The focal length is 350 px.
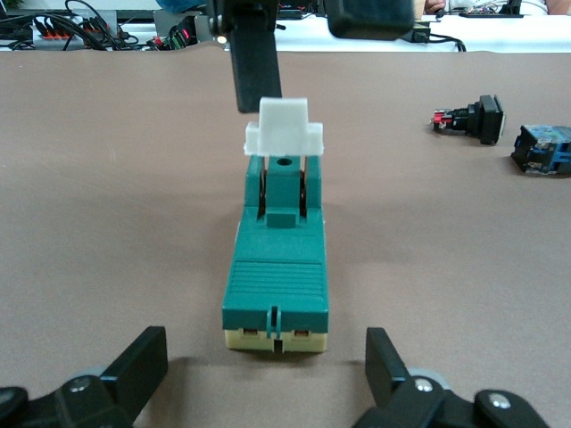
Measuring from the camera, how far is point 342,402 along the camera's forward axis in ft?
0.45

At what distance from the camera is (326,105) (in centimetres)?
41.8

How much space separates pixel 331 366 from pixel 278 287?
41 mm

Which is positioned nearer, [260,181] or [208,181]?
[260,181]

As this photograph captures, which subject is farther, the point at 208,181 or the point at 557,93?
the point at 557,93

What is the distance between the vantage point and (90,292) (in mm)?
181

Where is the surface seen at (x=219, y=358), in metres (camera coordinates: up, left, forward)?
(-0.062, 0.030, 0.151)

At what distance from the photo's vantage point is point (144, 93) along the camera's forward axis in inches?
17.86

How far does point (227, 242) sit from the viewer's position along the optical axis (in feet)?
0.70

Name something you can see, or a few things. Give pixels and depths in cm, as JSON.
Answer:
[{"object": "white toggle", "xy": [283, 129], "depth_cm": 17.8}, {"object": "load switch", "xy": [274, 267], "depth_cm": 15.4}]

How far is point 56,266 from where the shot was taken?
0.20 metres

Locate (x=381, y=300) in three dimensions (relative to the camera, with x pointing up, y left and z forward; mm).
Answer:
(-42, -48, 178)

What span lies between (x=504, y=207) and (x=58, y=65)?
0.67m

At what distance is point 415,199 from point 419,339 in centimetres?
12.3

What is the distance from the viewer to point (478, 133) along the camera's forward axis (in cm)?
34.0

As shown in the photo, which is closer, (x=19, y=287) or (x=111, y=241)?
(x=19, y=287)

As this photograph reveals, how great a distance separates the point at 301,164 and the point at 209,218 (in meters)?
0.08

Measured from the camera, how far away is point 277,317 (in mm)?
136
